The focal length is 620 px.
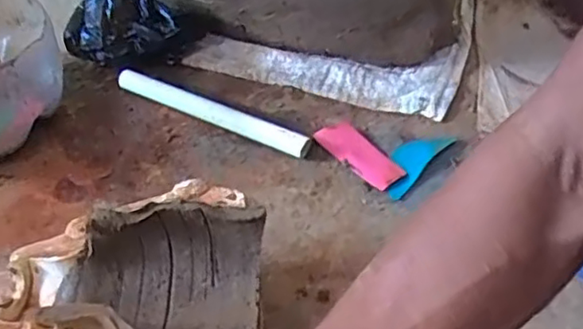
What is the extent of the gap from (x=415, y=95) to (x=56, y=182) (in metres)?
0.445

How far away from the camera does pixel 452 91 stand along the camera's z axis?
800mm

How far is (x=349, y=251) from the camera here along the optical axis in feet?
2.071

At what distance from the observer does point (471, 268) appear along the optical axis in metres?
0.342

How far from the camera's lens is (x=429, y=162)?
70.8 cm

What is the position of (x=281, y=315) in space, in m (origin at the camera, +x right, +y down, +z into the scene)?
(-0.011, 0.135, 0.577)

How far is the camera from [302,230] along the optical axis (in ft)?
2.132

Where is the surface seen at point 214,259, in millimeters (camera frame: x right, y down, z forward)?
(-68, 83, 550)

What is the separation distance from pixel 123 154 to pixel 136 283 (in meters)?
0.209

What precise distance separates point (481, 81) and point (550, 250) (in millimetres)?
500

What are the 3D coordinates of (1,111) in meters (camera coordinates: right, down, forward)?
(-0.307, -0.055, 0.629)

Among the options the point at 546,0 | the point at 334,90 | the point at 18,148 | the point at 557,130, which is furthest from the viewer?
the point at 546,0

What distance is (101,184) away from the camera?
687 millimetres

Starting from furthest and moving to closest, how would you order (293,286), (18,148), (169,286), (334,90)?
(334,90) → (18,148) → (293,286) → (169,286)

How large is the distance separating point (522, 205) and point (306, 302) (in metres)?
0.288

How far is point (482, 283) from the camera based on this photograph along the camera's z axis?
0.341 meters

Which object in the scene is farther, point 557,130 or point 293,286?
point 293,286

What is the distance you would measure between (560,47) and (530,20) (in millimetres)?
70

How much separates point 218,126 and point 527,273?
46.8 centimetres

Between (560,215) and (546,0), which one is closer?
(560,215)

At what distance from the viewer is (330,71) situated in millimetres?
819

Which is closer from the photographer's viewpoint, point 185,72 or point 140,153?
point 140,153

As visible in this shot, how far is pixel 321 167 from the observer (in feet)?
2.300
